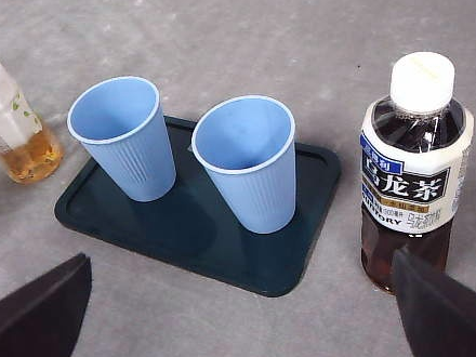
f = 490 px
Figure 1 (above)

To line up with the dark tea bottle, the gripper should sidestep right.
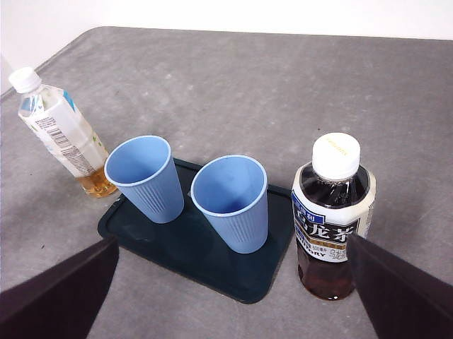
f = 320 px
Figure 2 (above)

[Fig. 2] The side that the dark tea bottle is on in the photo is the right.
